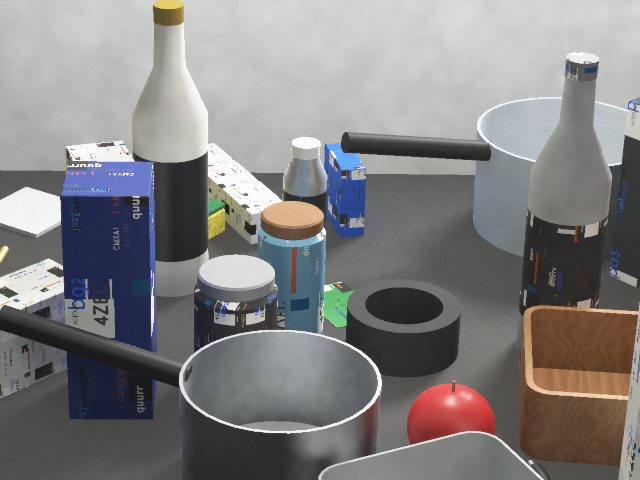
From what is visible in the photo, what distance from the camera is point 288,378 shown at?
1561 mm

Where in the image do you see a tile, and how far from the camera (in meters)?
(30, 212), 1.960 meters

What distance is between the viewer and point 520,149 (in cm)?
203.0

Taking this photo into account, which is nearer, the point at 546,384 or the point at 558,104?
the point at 546,384

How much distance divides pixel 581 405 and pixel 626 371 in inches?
6.91

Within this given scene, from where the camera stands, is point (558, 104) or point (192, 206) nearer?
point (192, 206)

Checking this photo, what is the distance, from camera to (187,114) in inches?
67.75

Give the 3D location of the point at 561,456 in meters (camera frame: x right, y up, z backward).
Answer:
(0.212, -0.190, -1.536)

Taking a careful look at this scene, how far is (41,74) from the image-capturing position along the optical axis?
2.262 metres

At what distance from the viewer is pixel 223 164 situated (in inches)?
79.17

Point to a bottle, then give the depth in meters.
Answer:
(174, 155), 1.728 meters

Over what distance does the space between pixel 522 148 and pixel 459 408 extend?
1.995 feet

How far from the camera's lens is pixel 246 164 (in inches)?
91.65

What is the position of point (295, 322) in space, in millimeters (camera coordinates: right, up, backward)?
(-24, -79, -1686)

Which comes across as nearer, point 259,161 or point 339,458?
point 339,458

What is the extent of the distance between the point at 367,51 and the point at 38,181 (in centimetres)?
48.0

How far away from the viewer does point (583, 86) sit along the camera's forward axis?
158.9 centimetres

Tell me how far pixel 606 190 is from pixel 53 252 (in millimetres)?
611

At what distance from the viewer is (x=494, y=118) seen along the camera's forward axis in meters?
1.986
